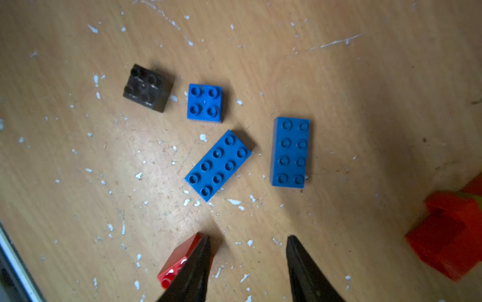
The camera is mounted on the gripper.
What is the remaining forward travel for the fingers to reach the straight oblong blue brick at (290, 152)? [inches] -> 3.2
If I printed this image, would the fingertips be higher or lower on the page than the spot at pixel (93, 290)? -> Higher.
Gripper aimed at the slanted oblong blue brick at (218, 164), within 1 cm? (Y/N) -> N.
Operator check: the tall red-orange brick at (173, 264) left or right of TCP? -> left
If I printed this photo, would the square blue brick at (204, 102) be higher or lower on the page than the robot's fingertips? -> Higher.
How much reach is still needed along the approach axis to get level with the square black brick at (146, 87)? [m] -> 0.104
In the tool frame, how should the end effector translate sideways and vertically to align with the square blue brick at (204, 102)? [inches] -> left: 1.5; up: 2.1
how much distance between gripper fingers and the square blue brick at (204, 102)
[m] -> 0.119
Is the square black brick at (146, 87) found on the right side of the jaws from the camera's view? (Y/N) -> N.
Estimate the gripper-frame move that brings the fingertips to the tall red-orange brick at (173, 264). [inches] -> left: 2.4; down: 2.4; forward: 1.1
